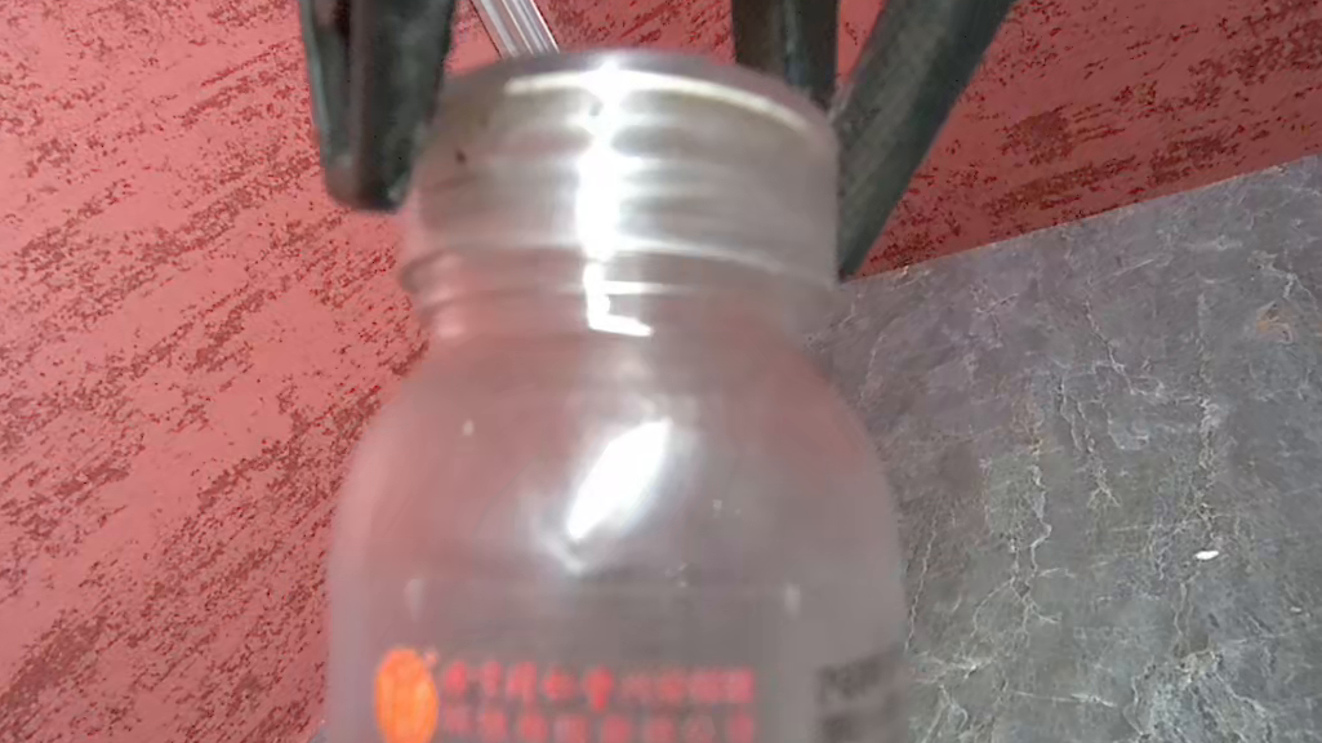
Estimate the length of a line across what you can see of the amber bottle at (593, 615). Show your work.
Real size ~ 4.5 cm
Opposite edges: (330, 615), (907, 615)
Apparent size = 907 - 330 = 577 px
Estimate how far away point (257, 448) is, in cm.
53.7
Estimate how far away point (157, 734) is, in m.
0.480
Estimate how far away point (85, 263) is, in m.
0.482
